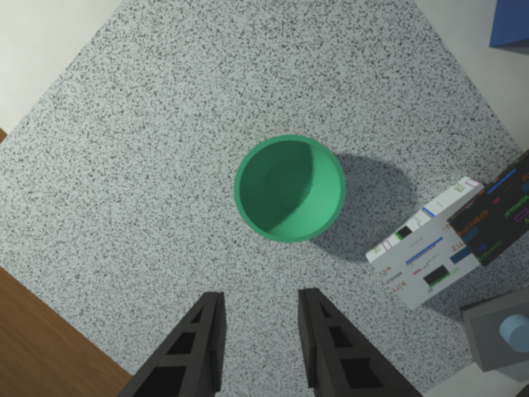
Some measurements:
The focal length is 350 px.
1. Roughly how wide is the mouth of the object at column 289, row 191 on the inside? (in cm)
7.6 centimetres.
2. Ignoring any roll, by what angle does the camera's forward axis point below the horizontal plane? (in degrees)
74 deg.
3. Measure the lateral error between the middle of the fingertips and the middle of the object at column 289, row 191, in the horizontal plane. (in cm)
1.7 centimetres.
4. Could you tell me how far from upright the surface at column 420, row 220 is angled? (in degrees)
1 deg.
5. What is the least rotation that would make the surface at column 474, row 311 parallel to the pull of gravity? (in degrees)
1 deg.
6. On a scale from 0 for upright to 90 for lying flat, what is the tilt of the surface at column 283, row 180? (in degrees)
90 deg.
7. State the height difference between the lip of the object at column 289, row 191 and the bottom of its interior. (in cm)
2.3 centimetres.
